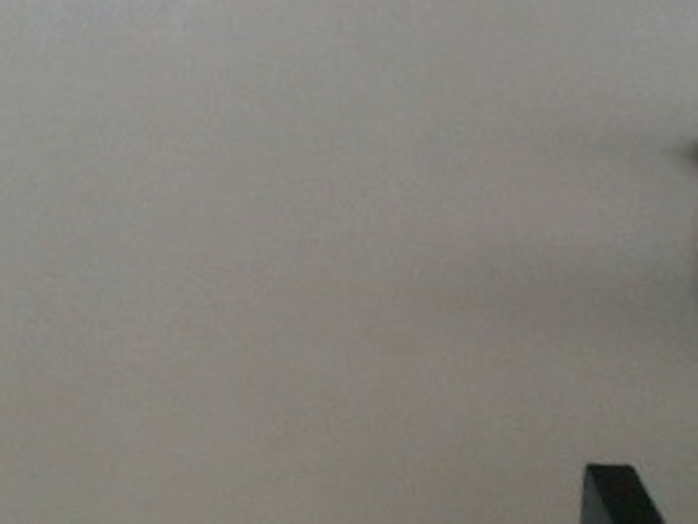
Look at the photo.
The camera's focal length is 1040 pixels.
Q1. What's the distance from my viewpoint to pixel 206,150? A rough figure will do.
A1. 60 centimeters

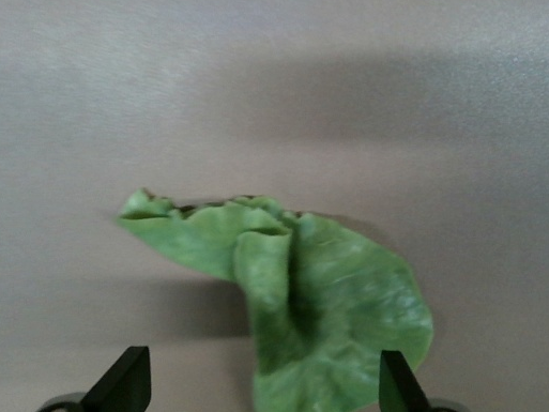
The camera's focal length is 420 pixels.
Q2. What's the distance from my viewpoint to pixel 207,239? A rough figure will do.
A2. 17 centimeters

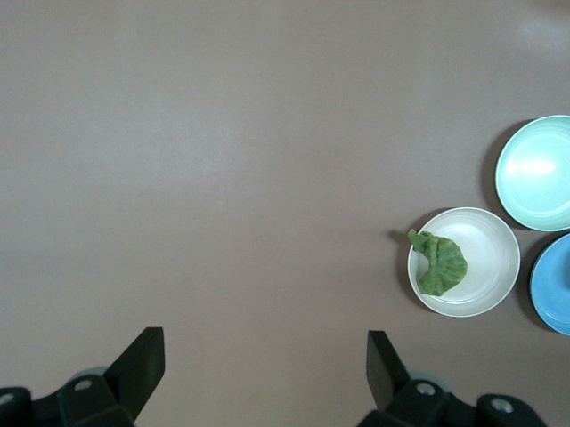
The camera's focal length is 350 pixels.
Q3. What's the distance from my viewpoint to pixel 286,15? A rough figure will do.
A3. 59 centimeters

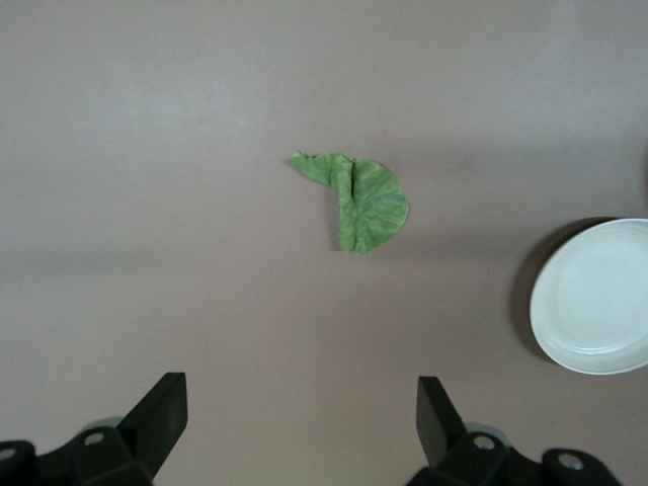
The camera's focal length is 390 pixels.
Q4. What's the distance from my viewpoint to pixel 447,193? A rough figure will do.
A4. 45 centimeters

